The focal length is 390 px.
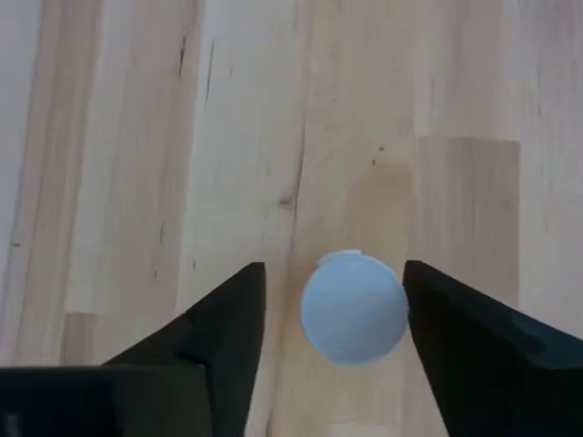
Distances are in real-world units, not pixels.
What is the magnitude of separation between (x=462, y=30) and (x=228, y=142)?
0.11m

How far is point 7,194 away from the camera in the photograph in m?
0.16

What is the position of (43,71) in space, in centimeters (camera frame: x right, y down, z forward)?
(-10.4, -6.2, 16.8)

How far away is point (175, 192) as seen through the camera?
0.16m

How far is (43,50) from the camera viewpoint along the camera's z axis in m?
0.17

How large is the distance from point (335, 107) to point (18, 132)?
131 mm

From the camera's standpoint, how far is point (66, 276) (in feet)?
0.52

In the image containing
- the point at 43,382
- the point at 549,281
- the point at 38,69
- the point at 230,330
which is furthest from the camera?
the point at 38,69

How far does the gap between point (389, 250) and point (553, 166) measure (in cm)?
7.4

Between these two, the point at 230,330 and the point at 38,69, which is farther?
the point at 38,69

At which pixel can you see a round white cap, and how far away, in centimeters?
(354,307), 9.2 centimeters

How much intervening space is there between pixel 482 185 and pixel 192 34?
0.440 ft

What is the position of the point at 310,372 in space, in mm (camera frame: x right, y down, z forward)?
(7, 58, 149)

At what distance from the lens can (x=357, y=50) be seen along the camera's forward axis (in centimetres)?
16.2

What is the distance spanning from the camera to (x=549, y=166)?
15.3cm

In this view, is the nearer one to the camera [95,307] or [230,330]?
[230,330]

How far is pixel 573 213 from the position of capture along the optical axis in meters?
0.15

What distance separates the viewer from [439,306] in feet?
0.27
